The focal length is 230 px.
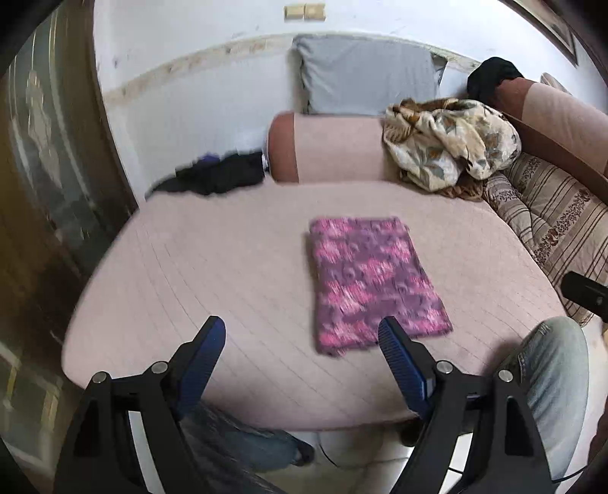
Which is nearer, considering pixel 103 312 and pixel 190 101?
pixel 103 312

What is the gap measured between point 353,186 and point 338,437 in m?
0.820

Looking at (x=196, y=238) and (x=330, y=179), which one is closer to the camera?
(x=196, y=238)

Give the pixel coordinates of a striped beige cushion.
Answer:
[555,224]

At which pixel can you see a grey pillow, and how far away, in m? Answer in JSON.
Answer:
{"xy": [365, 74], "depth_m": 0.688}

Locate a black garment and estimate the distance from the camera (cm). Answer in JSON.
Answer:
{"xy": [220, 177], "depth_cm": 70.0}

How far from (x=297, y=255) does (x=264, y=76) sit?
79.5 centimetres

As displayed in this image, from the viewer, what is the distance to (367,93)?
0.732 metres

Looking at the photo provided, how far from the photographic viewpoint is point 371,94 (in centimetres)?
73.3

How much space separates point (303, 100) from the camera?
85.0cm

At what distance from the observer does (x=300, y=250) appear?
20.66 inches

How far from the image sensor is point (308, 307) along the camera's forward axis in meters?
0.409

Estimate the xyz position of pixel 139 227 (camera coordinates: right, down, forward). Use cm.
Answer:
(-54.0, -8.9, 64.5)

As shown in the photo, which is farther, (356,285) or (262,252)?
(262,252)

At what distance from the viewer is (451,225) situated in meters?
0.564

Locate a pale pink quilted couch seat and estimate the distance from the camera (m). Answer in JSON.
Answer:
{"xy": [213, 266], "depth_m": 0.497}

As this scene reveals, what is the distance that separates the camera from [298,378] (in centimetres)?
31.9

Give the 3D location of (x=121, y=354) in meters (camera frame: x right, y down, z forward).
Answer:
(-0.359, 0.200, 0.332)

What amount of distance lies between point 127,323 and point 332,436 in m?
0.643

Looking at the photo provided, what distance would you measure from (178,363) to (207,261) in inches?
18.65

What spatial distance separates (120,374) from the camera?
301 mm
